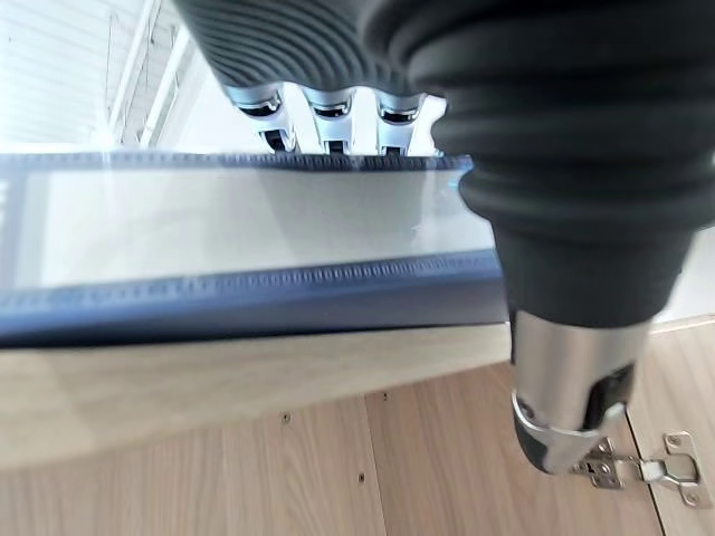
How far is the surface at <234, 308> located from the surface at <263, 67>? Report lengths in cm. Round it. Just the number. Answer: 5
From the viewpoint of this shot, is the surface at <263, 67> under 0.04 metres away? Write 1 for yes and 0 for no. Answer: 0
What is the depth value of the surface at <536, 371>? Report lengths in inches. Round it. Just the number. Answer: 3
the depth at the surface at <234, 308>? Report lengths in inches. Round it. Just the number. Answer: 3
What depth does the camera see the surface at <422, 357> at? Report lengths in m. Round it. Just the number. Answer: 0.12
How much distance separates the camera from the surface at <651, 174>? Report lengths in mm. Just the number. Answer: 48
